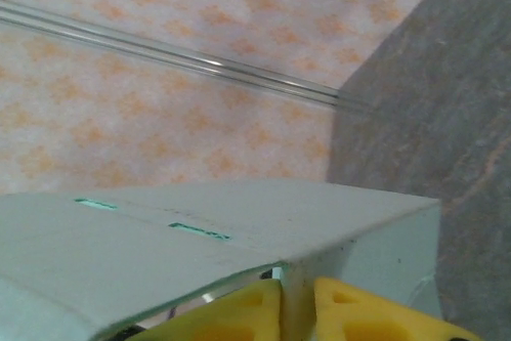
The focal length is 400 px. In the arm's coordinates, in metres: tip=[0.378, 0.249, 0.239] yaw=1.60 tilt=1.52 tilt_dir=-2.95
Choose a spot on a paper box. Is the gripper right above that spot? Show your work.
Paper box: pixel (66, 269)
Going straight down, the gripper lands at: (298, 296)
Gap right in the picture ≈ 0.010 m (measured in the arm's xy plane; from this camera angle, the point appears left of the landing spot)
Gap up in the picture ≈ -0.011 m (measured in the arm's xy plane; from this camera angle, the point appears above the landing spot)
Picture right, in the arm's axes = (cos(yaw), sin(yaw)) = (cos(1.60), sin(1.60)) = (-0.029, 1.000)
Picture up, in the arm's axes = (-sin(yaw), cos(yaw)) = (-1.000, -0.029)
Move = gap right · picture right + gap up · picture up = 0.010 · (-0.029, 1.000) + (-0.011) · (-1.000, -0.029) = (0.011, 0.010) m
Target = tip + move = (0.378, 0.249) + (0.011, 0.010) = (0.389, 0.259) m
Distance to move = √(0.011² + 0.010²) = 0.015 m
Lined up (within 0.02 m)? 0.015 < 0.02, so yes
